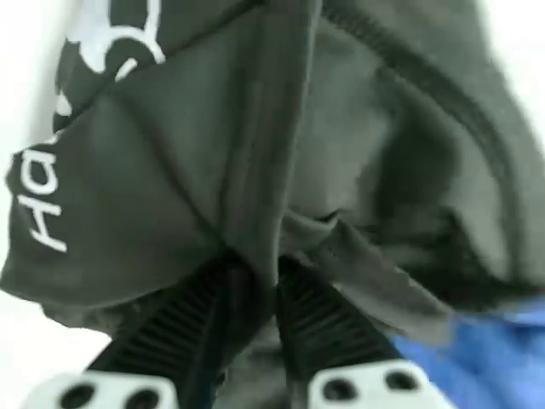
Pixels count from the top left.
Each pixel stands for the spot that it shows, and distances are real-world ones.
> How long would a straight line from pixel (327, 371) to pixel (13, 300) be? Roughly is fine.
Straight line: 7 inches.
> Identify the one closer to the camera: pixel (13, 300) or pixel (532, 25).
Pixel (532, 25) sits closer.
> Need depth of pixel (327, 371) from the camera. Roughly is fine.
Close to 3 inches.
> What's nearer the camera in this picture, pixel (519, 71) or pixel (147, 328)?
Pixel (147, 328) is the nearer one.
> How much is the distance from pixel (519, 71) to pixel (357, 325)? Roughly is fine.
Somewhere around 5 inches.
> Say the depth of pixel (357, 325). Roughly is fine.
Somewhere near 4 inches.
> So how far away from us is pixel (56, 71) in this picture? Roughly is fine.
Maybe 6 inches.
